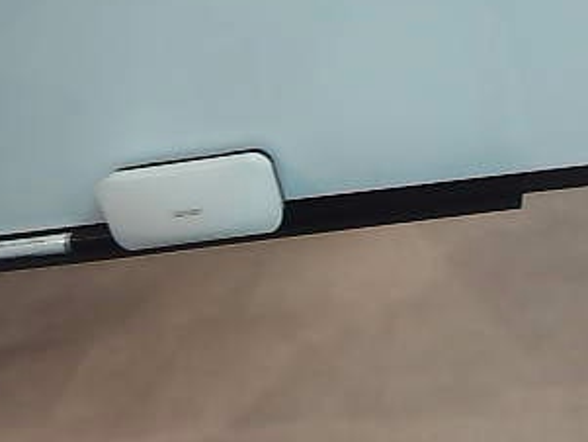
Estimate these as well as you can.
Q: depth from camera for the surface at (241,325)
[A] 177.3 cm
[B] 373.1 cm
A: A
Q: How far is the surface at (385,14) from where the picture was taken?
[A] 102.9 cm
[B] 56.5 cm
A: B
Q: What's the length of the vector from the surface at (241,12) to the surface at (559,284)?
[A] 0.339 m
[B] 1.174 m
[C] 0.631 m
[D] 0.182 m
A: B
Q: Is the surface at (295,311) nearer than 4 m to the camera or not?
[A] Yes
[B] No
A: A
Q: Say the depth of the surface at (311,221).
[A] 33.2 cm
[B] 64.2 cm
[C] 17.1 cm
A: B
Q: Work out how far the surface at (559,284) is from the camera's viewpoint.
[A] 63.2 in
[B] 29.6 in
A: A
